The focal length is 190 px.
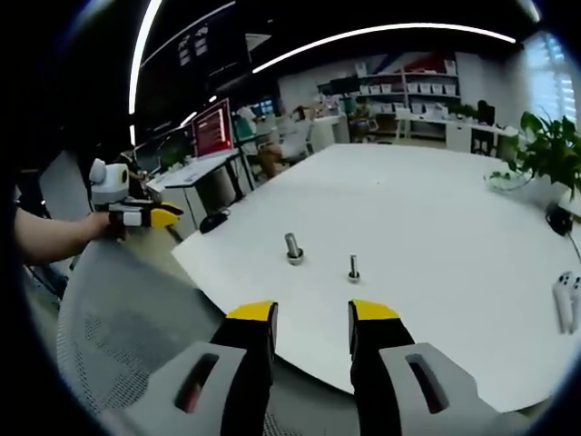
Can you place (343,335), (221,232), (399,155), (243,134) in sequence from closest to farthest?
(343,335) < (221,232) < (399,155) < (243,134)

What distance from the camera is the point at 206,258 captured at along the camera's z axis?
0.474 m

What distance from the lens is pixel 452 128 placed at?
190.4 centimetres

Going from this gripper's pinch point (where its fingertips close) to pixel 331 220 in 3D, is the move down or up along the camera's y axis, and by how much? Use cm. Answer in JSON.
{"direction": "up", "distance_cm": 5.0}

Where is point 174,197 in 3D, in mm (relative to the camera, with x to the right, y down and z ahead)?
(-1565, -249, 1933)

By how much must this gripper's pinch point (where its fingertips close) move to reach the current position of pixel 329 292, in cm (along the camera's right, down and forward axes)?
(3.2, 7.5, 19.0)

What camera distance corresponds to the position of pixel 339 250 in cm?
40.5

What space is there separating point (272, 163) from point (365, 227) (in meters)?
2.522

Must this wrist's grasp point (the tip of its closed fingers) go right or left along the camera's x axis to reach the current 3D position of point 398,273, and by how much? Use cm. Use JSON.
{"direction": "right", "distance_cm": 16.1}

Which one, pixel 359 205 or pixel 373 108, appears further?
pixel 373 108

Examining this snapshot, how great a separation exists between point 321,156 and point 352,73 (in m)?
5.159

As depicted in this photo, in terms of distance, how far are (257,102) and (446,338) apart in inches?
232.17

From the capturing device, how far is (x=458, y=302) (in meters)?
0.218

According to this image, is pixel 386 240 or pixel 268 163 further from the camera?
pixel 268 163

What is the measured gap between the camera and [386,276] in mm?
315

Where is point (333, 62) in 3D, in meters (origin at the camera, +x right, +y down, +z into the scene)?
(0.850, -4.552, 4.207)

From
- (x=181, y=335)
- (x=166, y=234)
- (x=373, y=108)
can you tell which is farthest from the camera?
(x=373, y=108)

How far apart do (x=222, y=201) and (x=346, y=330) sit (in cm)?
245.1

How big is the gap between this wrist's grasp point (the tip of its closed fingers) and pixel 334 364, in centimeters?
16.7

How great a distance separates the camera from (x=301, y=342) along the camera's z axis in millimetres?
245

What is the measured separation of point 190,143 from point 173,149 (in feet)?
1.488

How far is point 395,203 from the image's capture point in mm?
504

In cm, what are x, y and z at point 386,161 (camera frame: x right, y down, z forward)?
(38.2, -26.6, 81.6)

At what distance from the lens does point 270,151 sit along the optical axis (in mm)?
2702

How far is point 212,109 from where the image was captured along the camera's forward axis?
0.723m

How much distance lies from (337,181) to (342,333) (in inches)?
22.63

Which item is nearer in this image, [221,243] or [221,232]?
[221,243]
